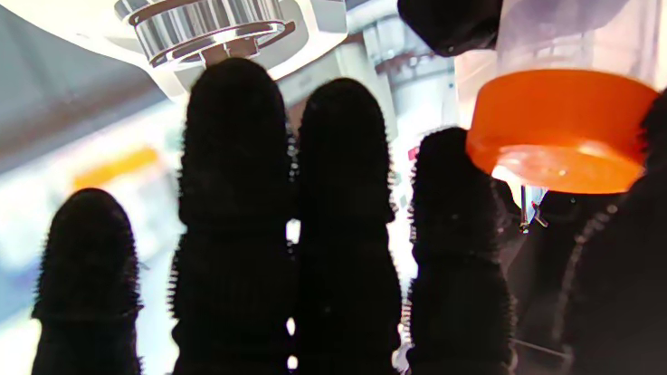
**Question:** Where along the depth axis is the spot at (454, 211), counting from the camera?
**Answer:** 12.4cm

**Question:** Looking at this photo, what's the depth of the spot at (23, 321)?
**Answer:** 51.9cm

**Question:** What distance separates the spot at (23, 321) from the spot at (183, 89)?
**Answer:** 34.8cm

